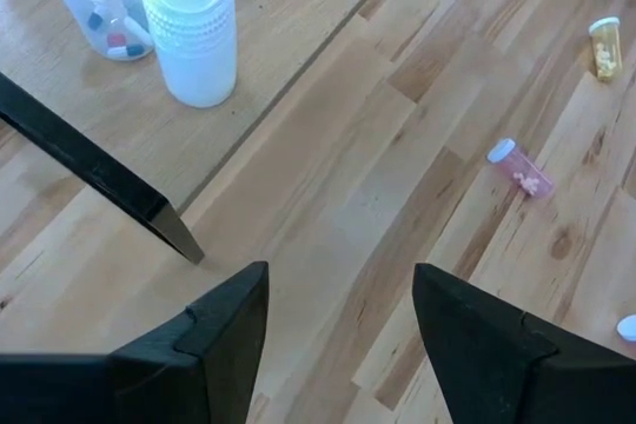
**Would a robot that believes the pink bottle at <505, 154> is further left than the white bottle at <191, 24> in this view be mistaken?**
yes

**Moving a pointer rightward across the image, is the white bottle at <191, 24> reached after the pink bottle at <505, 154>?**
no

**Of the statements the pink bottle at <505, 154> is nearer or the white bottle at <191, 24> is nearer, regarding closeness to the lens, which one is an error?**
the pink bottle is nearer

